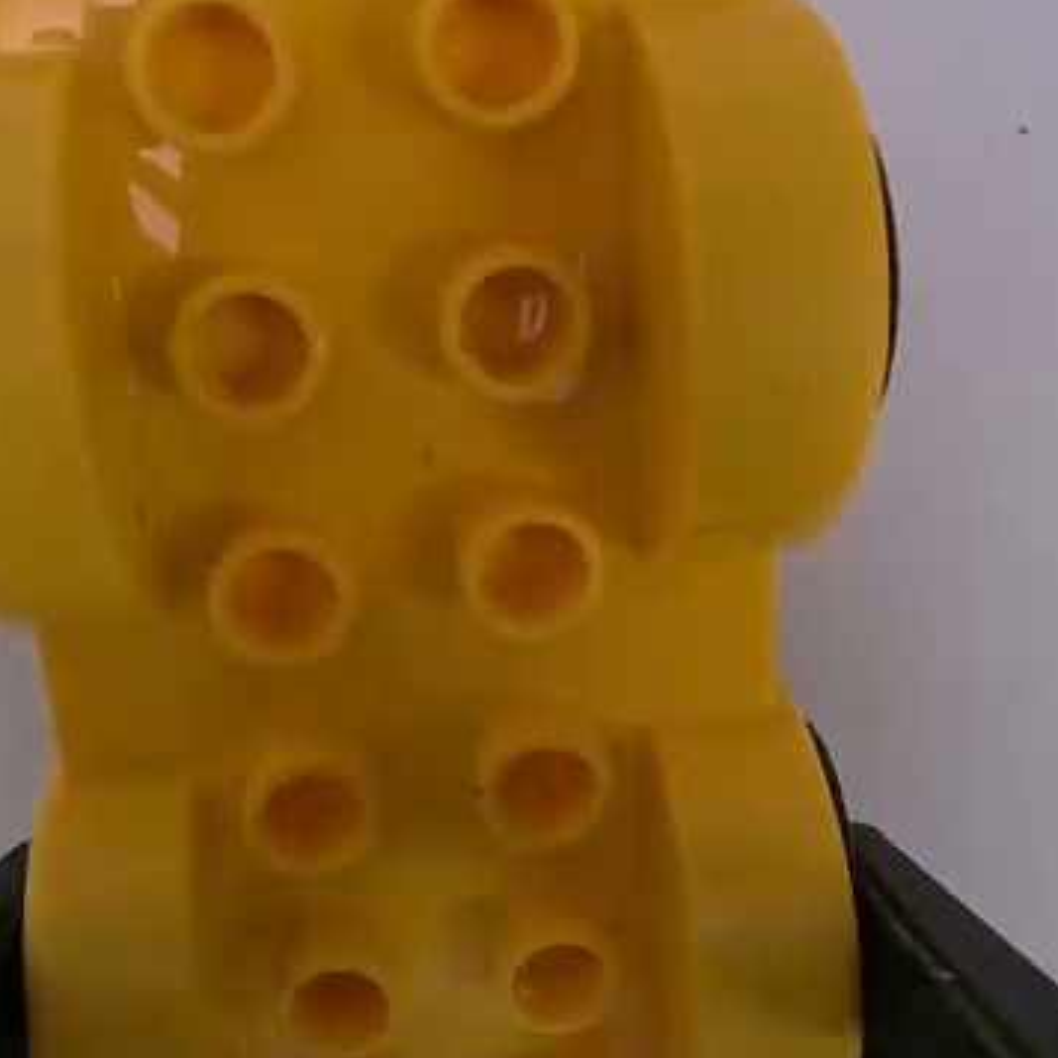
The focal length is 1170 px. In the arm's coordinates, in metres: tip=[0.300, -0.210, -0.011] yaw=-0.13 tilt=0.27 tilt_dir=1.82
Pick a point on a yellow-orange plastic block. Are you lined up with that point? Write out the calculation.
Yellow-orange plastic block: pixel (370, 310)
Spot straight below the gripper: (444, 898)
Error right in the picture ≈ -0.002 m
Error up in the picture ≈ 0.048 m
Picture right, in the arm's axes = (cos(yaw), sin(yaw)) = (cos(-0.13), sin(-0.13)) = (0.992, -0.130)
Picture up, in the arm's axes = (-sin(yaw), cos(yaw)) = (0.130, 0.992)
Move = error right × picture right + error up × picture up = -0.002 × (0.992, -0.130) + 0.048 × (0.130, 0.992) = (0.004, 0.048) m
Target = tip + move = (0.300, -0.210) + (0.004, 0.048) = (0.304, -0.162) m
Distance to move = √(0.004² + 0.048²) = 0.048 m
Lined up (within 0.02 m)? 0.048 ≥ 0.02, so no
